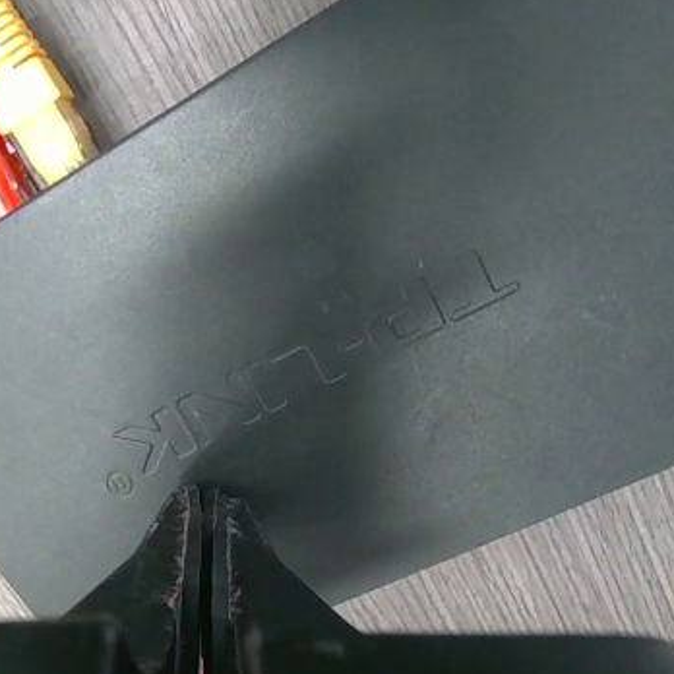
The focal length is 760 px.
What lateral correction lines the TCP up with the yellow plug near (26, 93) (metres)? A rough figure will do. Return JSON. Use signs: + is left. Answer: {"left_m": 0.03}
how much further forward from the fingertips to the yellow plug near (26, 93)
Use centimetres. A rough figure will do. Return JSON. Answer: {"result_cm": 5}
